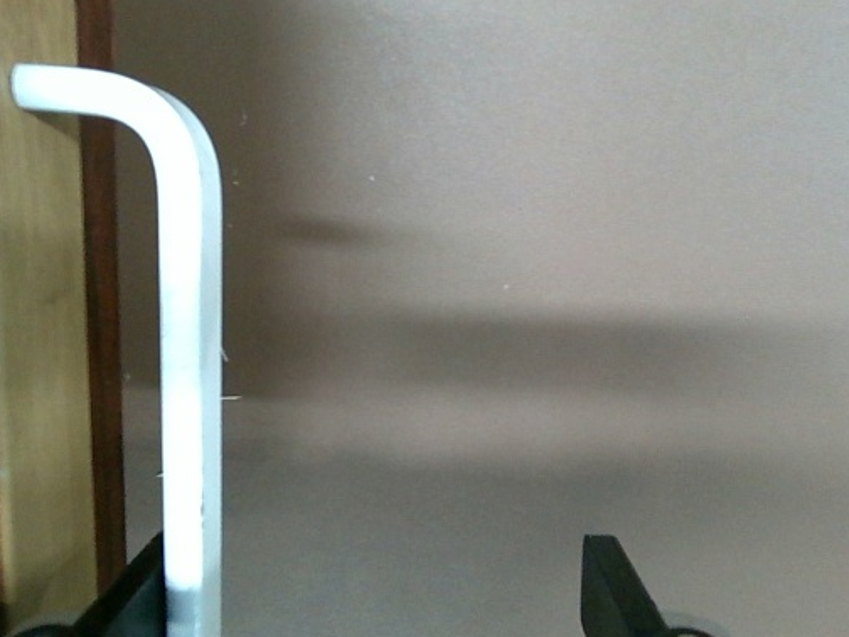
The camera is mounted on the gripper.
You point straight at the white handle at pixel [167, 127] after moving 36 millimeters left and 97 millimeters up.
